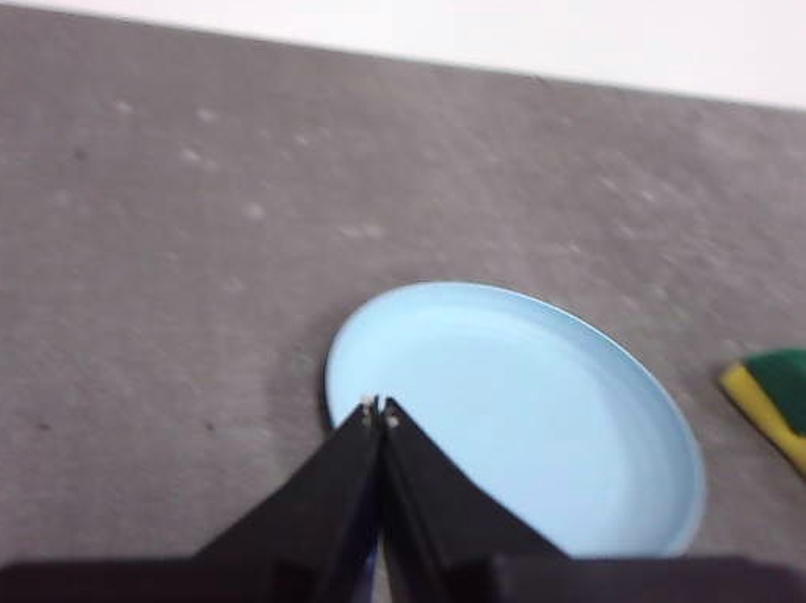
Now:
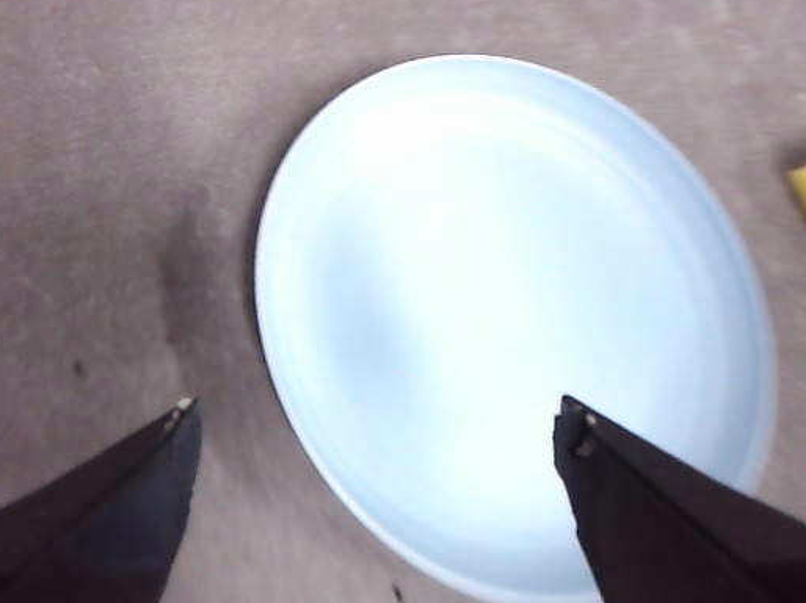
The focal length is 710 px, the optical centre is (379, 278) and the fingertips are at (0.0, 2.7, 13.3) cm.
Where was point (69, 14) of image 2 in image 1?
[229, 260]
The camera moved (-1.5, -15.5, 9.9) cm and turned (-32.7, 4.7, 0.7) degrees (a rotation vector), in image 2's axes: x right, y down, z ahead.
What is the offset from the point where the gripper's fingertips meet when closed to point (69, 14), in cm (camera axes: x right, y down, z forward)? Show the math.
Same point in image 1: (229, 260)
Lens distortion: small
Corrected for the turn = (229, 260) rotated by (32.7, -4.7, -0.7) degrees = (123, -208)
Parallax in y = -208 - 14 = -222 px
Pixels from centre = -208 - 278 = -486 px
Depth = (focal length * move down - pixels from centre * move ahead) / parallax = (710 * (-15.5) - (-486) * 9.9) / (-222) = (-11005 - (-4811.4)) / (-222) = -6193.6 / (-222) = 27.9 cm
Right of the camera ~ -12.0 cm
Down from the camera ~ -10.3 cm
From the fingertips = (right, down, depth) - fingertips = (-12.0, -10.3, 27.9) - (0.0, 2.7, 13.3) = (-12.0, -13.0, 14.6) cm
Would closing now pinch that exact spot? no
